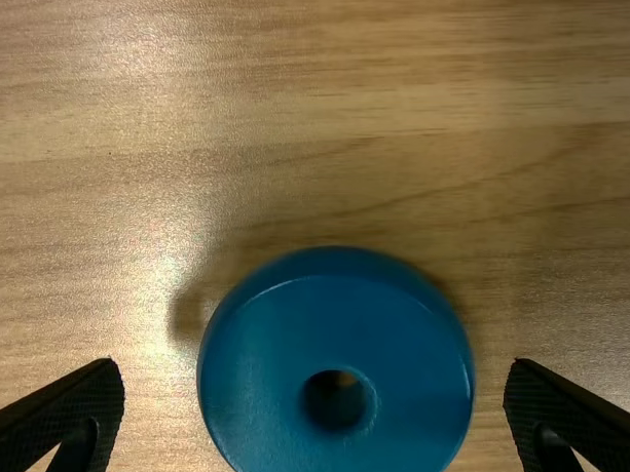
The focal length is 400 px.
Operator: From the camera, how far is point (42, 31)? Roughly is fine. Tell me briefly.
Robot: That's 10 centimetres.
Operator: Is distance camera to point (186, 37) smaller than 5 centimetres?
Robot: No
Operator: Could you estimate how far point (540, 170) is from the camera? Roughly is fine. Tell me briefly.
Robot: It's about 10 centimetres away.
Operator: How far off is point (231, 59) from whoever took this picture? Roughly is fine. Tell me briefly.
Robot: Roughly 10 centimetres.
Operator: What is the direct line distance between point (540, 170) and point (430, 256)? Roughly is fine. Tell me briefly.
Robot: My estimate is 3 centimetres.
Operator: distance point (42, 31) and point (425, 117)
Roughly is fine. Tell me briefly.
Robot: The distance is about 10 centimetres.
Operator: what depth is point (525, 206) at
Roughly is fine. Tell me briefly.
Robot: Roughly 10 centimetres.
